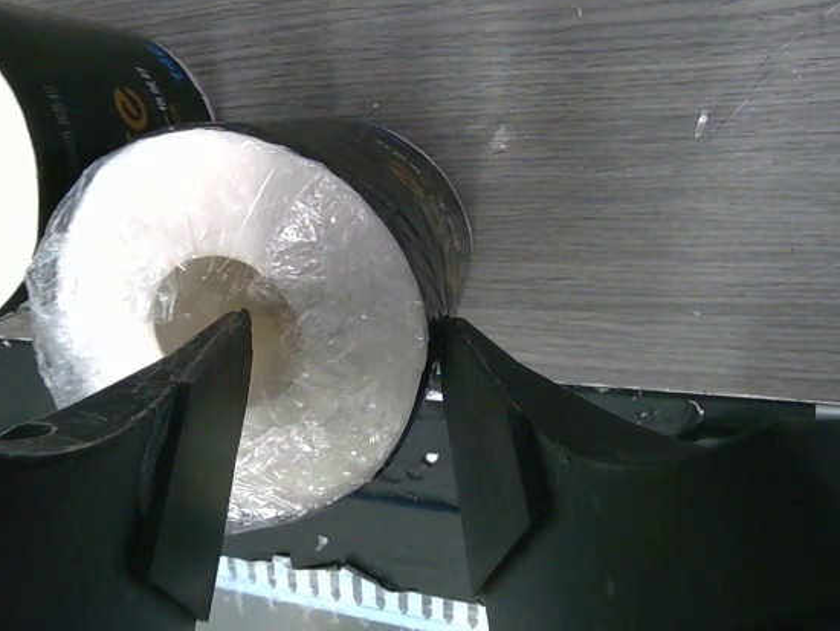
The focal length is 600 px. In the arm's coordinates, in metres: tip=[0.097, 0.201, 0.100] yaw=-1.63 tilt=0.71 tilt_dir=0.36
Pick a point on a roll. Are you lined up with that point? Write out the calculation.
Roll: pixel (190, 226)
Where the gripper would land, going straight down: (342, 335)
Offset right in the image ≈ -0.033 m
Offset up in the image ≈ 0.028 m
Image right, in the arm's axes = (cos(yaw), sin(yaw)) = (cos(-1.63), sin(-1.63)) = (-0.059, -0.998)
Image up, in the arm's axes = (-sin(yaw), cos(yaw)) = (0.998, -0.059)
Move = offset right × image right + offset up × image up = -0.033 × (-0.059, -0.998) + 0.028 × (0.998, -0.059) = (0.030, 0.031) m
New position = tip + move = (0.097, 0.201) + (0.030, 0.031) = (0.127, 0.232) m
Distance to move = √(0.030² + 0.031²) = 0.043 m
Lined up (within 0.02 m)? 0.043 ≥ 0.02, so no
